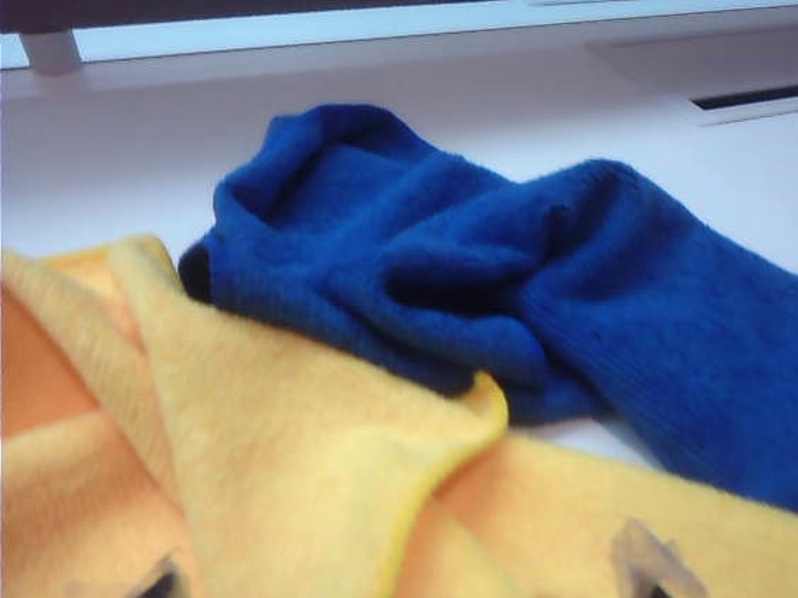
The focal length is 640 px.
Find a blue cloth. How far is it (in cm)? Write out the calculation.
Pixel: (574, 284)
Edge pixels: (536, 421), (620, 165)
Size in pixels = sqrt((620 - 536)**2 + (421 - 165)**2) = 269 px
Actual size ~ 8.8 cm
Depth = focal length * actual size / size in pixels = 640 * 8.8 / 269 = 20.9 cm
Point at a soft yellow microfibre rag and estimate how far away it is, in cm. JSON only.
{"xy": [357, 525], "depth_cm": 13.5}
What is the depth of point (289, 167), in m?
0.24
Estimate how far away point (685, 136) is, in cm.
34.1
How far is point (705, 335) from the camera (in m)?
0.20
